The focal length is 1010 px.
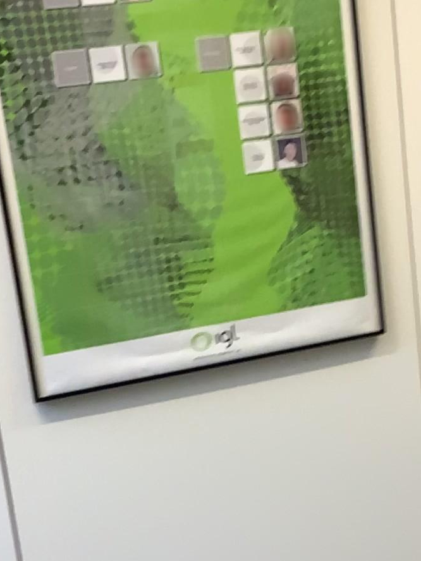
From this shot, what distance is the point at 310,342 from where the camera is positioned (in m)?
2.56

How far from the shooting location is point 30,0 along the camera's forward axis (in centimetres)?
226

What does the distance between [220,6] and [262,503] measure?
4.10 feet

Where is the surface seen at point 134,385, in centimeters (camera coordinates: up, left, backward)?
(-26, 18, -246)

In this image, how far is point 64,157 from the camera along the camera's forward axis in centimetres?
232

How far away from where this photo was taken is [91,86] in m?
2.31

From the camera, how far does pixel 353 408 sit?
264cm

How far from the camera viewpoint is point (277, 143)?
2.45m

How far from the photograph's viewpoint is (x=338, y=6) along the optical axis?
96.5 inches

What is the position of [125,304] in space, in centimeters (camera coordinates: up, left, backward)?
(-6, 20, -241)

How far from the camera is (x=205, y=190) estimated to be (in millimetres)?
2420

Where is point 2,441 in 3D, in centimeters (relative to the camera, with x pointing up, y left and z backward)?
(-38, 49, -239)

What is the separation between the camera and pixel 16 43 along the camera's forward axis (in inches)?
89.1
